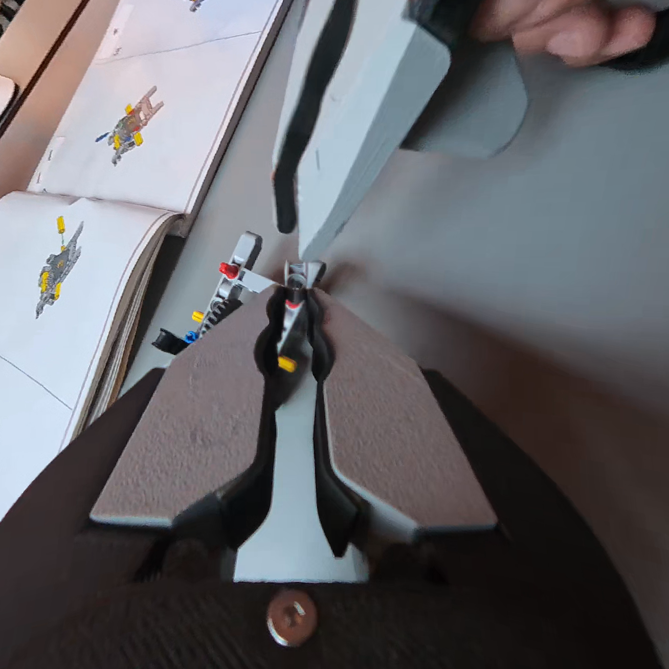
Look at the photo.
When the open instruction booklet at (29,343) and the partly built lego assembly at (231,290) are compared by camera distance, the farther is the open instruction booklet.
The grey table at (603,370) is at a depth of 135 millimetres.
The camera is separated from point (532,189) by 160 millimetres.
Between point (111,27) and point (553,119), the one lying at greater depth is point (111,27).
The estimated depth of point (504,382) from the camera is 144 millimetres.
